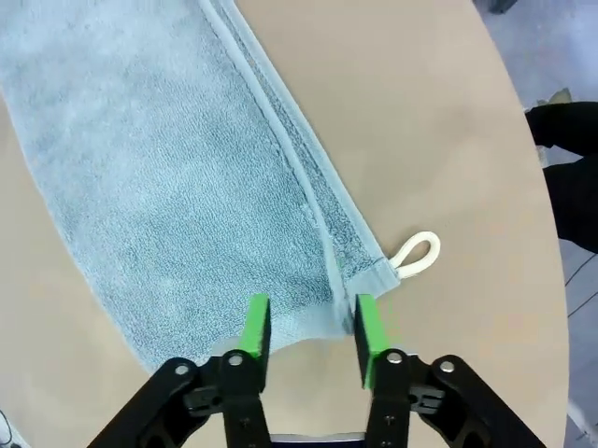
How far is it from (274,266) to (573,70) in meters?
1.43

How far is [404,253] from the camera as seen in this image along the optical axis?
188mm

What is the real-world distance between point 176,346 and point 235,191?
11.3 centimetres

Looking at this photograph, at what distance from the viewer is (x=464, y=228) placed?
18.7 centimetres

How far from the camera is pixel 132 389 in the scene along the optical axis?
0.22m

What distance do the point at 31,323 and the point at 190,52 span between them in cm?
25.0

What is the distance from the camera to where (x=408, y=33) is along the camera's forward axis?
162 millimetres

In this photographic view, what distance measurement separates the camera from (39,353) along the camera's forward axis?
0.727 feet

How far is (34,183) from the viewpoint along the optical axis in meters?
0.19

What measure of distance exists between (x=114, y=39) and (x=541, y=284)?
1.074 feet

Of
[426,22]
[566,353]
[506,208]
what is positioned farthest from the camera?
[566,353]

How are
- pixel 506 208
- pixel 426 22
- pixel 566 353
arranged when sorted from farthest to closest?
pixel 566 353, pixel 506 208, pixel 426 22

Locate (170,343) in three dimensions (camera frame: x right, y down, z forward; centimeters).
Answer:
(-8.8, 7.7, 20.9)

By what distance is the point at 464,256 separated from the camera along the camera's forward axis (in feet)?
0.63

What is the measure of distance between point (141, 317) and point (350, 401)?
156 mm

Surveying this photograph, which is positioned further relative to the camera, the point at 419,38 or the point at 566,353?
the point at 566,353

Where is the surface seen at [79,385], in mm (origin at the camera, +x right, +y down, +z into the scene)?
(-191, 135, 226)

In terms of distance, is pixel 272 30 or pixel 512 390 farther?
pixel 512 390

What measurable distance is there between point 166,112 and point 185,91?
0.02 metres

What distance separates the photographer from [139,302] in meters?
0.20

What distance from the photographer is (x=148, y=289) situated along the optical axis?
201mm

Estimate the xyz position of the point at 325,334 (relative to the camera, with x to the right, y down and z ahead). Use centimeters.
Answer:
(1.5, 6.5, 20.3)
